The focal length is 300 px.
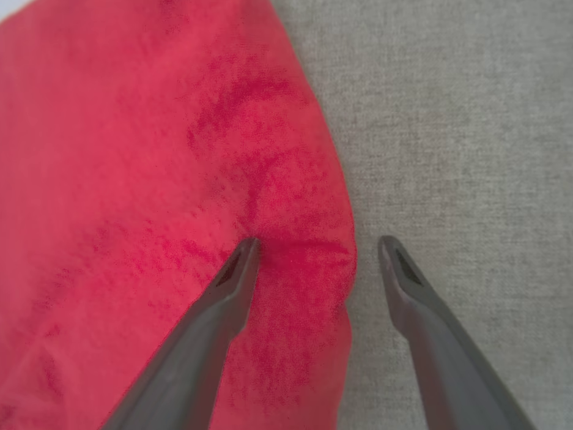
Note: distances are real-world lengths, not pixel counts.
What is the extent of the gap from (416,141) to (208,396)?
0.316 feet

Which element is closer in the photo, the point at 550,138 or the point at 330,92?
the point at 550,138

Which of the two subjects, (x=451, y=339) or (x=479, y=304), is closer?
(x=451, y=339)

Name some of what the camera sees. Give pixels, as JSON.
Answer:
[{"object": "red garment", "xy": [90, 208]}]

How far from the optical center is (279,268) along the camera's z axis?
113 millimetres

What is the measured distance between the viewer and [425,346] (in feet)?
0.21

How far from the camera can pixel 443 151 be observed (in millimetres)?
94

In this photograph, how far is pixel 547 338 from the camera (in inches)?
3.20

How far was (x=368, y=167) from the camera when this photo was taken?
103 millimetres

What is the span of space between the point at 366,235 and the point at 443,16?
0.08m

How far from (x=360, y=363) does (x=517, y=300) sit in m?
0.06

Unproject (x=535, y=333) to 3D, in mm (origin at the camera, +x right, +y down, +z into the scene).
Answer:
(81, 39, 83)

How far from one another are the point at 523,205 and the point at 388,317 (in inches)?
2.29

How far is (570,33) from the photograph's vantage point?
80 millimetres

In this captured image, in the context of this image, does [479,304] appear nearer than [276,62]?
Yes

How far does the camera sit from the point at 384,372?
0.10m

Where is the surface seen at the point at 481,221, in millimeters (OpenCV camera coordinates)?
(64, 2, 89)

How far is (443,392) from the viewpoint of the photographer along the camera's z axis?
5.5 centimetres
